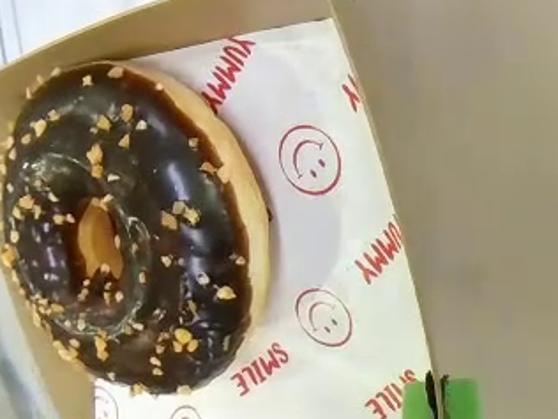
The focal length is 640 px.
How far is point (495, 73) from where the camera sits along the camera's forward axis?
1.376 feet

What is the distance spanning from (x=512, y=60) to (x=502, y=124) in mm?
46

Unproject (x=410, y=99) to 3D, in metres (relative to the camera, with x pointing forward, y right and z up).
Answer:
(0.437, 0.090, 0.077)

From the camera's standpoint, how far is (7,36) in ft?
1.55

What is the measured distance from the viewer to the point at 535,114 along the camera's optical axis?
42.2 centimetres

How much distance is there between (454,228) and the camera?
1.515ft

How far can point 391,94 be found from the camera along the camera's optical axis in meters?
0.44

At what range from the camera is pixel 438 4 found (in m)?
0.41

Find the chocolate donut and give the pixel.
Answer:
[124,230]

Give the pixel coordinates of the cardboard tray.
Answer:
[336,36]

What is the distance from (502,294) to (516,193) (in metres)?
0.08

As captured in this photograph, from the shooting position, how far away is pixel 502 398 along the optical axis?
50.3cm

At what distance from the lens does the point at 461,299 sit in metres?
0.48

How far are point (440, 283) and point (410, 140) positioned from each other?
0.12 m

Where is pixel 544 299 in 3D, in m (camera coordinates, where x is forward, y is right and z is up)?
(0.467, 0.206, -0.070)
